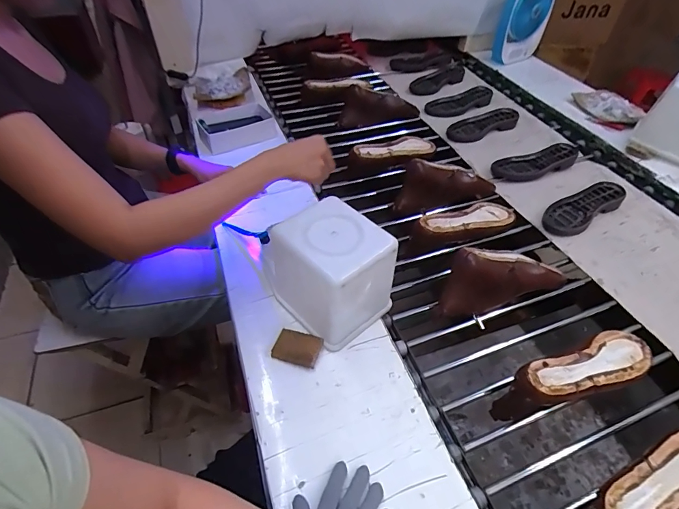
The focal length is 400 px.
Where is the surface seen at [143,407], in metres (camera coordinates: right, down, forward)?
(-0.680, 0.533, 1.372)

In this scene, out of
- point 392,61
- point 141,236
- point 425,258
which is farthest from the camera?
point 392,61

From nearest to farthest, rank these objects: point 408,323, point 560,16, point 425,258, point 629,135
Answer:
point 408,323 → point 425,258 → point 629,135 → point 560,16

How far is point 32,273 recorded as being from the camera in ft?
2.315

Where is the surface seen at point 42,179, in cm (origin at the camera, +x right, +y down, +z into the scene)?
(-37.9, -9.5, 50.4)

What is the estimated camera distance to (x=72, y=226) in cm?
54.1

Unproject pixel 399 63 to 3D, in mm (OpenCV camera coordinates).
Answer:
(233, -747, 1541)

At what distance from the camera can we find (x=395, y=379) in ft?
1.933

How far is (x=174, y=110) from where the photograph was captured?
152.1cm

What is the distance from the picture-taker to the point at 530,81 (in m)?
1.404

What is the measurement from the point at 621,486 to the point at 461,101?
1137 millimetres

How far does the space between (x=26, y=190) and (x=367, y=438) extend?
1.817ft

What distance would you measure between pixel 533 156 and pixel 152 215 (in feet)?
3.169

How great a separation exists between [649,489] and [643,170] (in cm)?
86.5

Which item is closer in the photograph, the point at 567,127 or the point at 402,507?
the point at 402,507

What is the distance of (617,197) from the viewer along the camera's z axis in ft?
3.040

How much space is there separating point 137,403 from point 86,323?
29.43 inches

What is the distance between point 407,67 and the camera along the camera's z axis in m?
1.531

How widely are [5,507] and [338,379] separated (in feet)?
1.408

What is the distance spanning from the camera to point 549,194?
3.189 feet

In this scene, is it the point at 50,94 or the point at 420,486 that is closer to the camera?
the point at 420,486

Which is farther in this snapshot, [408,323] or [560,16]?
[560,16]

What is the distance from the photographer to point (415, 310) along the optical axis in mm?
727
